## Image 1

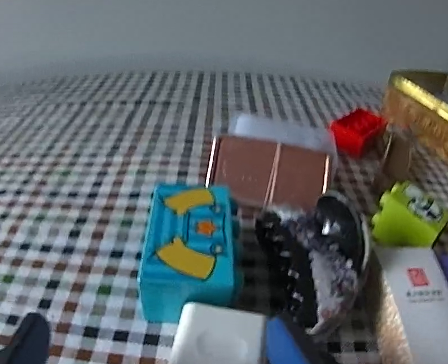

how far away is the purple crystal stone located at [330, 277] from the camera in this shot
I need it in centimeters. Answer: 13.3
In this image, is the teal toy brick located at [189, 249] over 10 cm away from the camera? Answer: yes
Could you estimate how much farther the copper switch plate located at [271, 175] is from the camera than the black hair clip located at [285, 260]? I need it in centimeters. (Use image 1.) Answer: 4.6
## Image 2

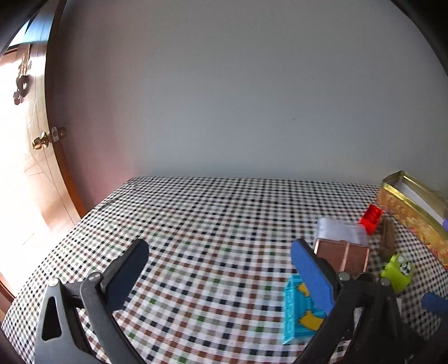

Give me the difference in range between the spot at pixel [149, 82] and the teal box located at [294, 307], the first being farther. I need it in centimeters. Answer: 23.2
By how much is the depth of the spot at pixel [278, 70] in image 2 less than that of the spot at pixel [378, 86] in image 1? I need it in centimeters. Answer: 16.1
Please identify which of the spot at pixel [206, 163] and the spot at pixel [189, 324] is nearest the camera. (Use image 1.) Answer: spot at pixel [189, 324]
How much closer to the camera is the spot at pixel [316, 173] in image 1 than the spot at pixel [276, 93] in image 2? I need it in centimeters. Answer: 9.9
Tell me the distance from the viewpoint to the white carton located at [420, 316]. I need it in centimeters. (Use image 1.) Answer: 12.1
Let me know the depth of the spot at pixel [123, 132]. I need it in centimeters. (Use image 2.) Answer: 41.3
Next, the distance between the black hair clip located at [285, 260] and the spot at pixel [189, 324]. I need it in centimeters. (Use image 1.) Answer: 5.3
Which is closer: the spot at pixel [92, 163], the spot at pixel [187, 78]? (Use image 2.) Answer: spot at pixel [187, 78]
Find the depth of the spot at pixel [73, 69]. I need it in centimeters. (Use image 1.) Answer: 38.8
